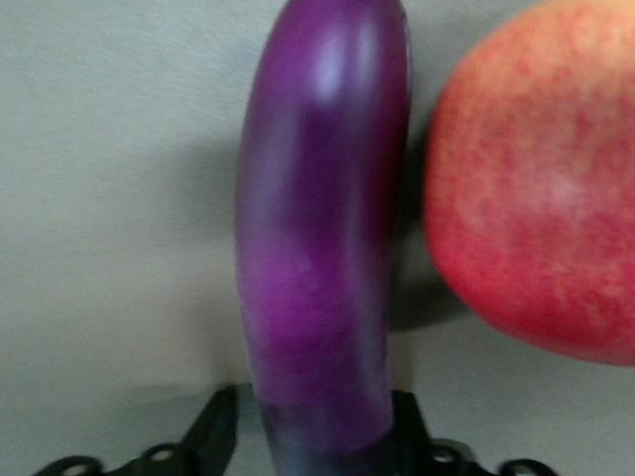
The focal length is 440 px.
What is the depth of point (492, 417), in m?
0.152
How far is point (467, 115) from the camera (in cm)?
8.4
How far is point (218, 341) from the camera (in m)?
0.143
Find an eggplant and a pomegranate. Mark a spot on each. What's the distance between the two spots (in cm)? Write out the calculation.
Eggplant: at (321, 233), depth ≈ 9.1 cm
Pomegranate: at (575, 177), depth ≈ 7.3 cm
Gap across the image ≈ 4.5 cm
Depth gap = 9.1 - 7.3 = 1.8 cm
Straight-line distance = √(gap across the image² + depth gap²) = √(4.5² + 1.8²) = 4.8 cm
